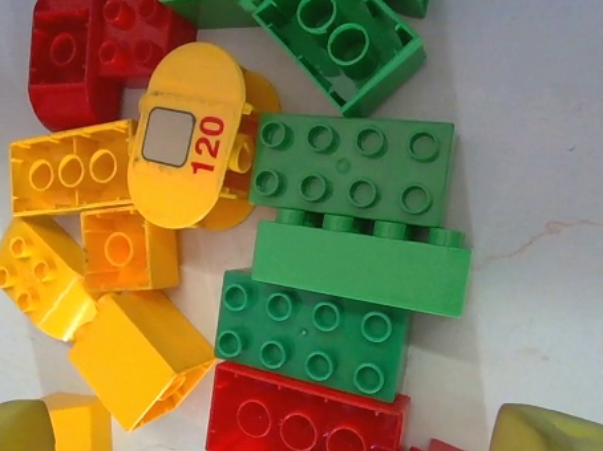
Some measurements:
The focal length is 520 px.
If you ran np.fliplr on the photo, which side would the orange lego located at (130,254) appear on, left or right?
Right

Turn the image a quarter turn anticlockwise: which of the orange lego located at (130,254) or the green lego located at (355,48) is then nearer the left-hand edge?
The green lego

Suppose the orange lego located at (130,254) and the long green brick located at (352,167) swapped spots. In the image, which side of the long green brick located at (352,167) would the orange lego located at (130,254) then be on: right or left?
Right

